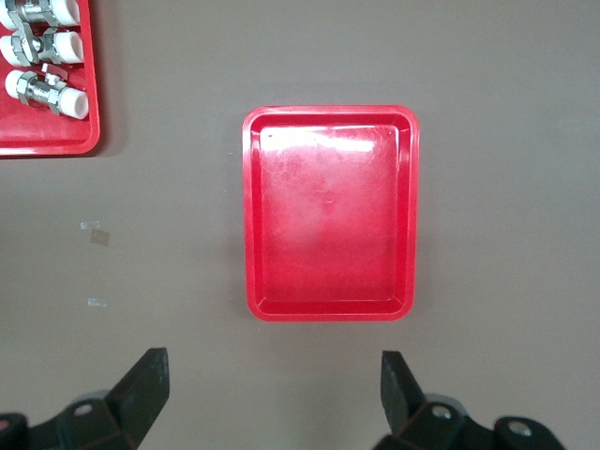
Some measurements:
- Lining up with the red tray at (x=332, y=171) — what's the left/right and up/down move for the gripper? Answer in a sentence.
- Translate 0.062 metres to the right and 0.099 metres up.
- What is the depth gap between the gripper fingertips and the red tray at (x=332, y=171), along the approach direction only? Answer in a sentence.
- It's 0.423 metres.
